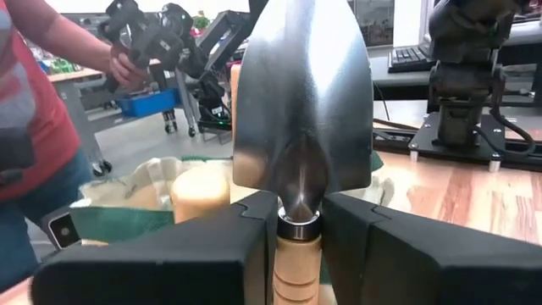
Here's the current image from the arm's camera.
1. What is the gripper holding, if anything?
A trowel with a wooden handle
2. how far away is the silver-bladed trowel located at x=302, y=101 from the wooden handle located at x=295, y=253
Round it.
5 cm
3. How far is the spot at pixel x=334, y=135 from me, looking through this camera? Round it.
10 cm
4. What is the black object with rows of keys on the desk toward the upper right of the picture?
It is a computer keyboard.
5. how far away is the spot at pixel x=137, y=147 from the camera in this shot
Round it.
333 cm
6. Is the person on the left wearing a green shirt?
No, the person on the left is wearing a red or pinkish shirt.
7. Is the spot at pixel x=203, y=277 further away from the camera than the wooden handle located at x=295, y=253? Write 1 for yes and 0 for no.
0
